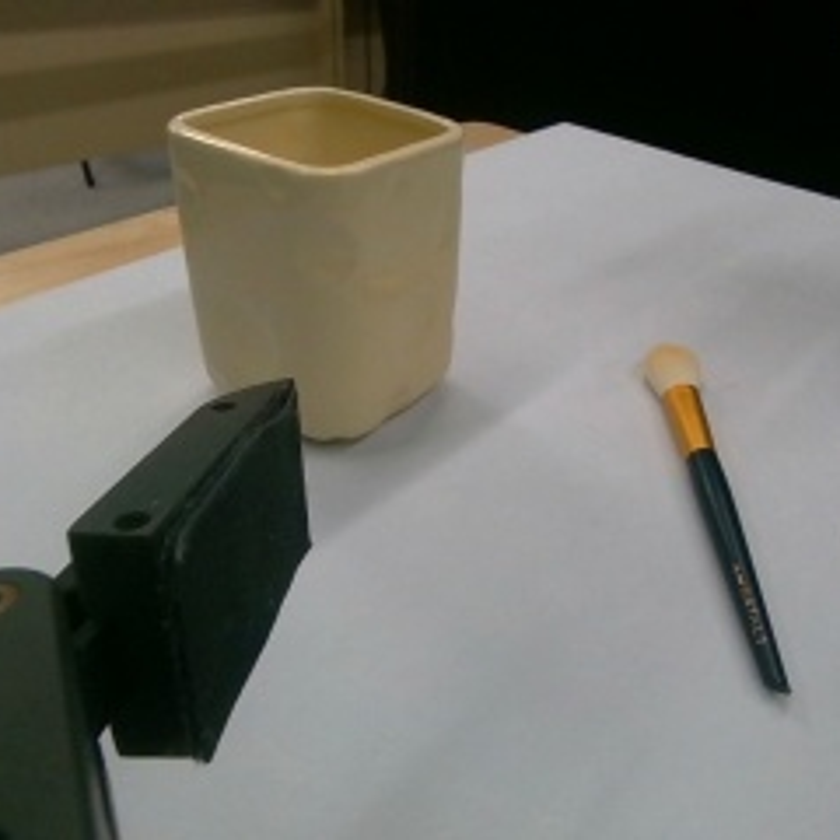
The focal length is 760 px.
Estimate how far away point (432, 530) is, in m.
0.268
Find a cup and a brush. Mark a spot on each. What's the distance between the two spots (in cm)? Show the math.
Cup: pixel (316, 253), depth ≈ 24.4 cm
Brush: pixel (719, 509), depth ≈ 27.3 cm
Offset across the image ≈ 16.2 cm
Depth offset = 27.3 − 24.4 = 2.9 cm
Total distance = √(offset across the image² + depth offset²) = √(16.2² + 2.9²) = 16.5 cm
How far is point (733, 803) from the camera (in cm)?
19.8
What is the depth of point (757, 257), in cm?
48.5
